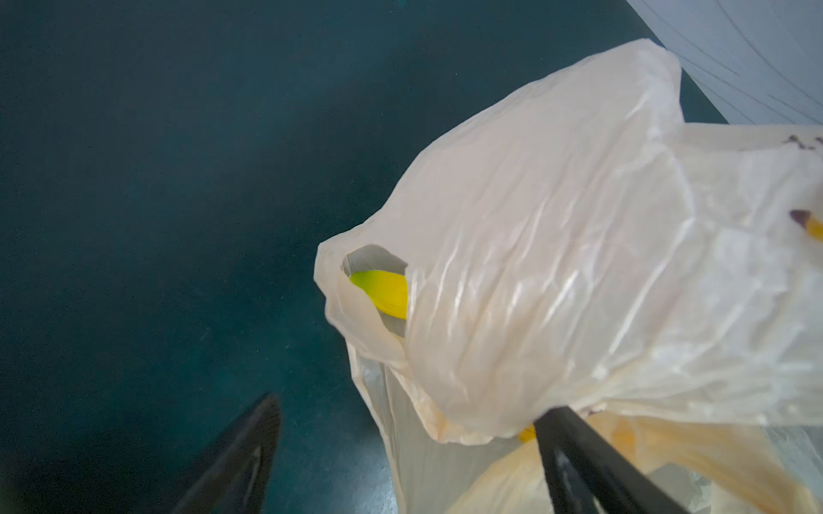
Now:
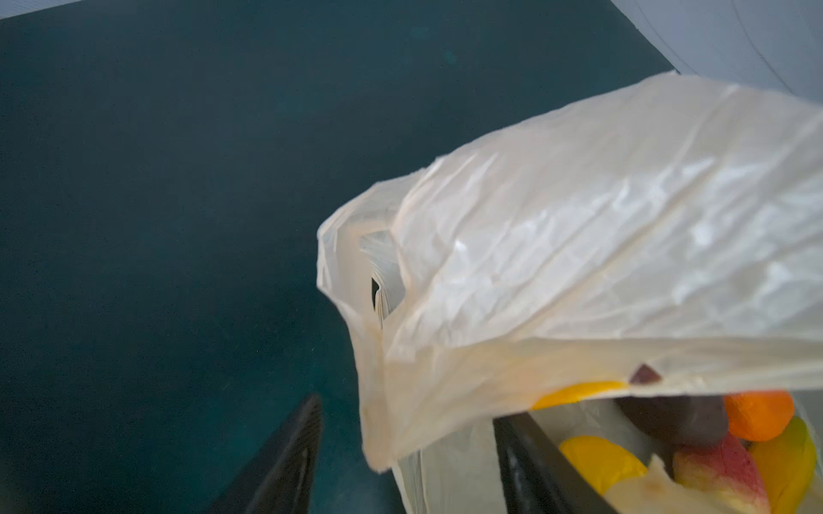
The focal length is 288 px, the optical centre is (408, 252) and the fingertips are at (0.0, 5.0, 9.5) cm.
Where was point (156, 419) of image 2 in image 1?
[143, 366]
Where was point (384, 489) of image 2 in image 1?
[357, 407]
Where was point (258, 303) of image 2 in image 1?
[226, 261]
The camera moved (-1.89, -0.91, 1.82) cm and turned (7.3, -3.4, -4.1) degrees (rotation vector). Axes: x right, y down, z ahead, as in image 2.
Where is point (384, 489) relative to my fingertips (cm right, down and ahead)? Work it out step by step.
Same point in image 1: (357, 407)
Lens distortion: small
Without the rotation = (357, 407) rotated by (-7.3, 3.4, 4.1) degrees = (358, 452)
Shift in y = 452 - 489 = -37 px
Pixels from centre = 452 - 252 = 200 px
Depth = (focal length × move down - pixels from centre × move ahead) / shift = (288 × (-0.91) - 200 × 1.82) / (-37) = (-262.08 - 364) / (-37) = -626.08 / (-37) = 16.9 cm
Right of the camera ≈ -1.4 cm
Down from the camera ≈ 13.1 cm
From the fingertips = (right, down, depth) - fingertips = (-1.4, 13.1, 16.9) - (0.0, 5.0, 9.5) = (-1.4, 8.1, 7.4) cm
Would closing now pinch that exact spot? no
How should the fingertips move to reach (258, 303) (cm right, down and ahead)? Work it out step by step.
Same point in image 1: (226, 261)
Lens distortion: small, but non-square pixels can throw off triangulation
Depth ≈ 19.4 cm
Right of the camera = (x - centre x) × depth / focal length = (258 - 408) × 19.4 / 288 = -10.1 cm
Down from the camera = (y - centre y) × depth / focal length = (303 - 252) × 19.4 / 288 = 3.4 cm
From the fingertips = (right, down, depth) - fingertips = (-10.1, 3.4, 19.4) - (0.0, 5.0, 9.5) = (-10.1, -1.6, 9.9) cm
Would closing now pinch that exact spot? no
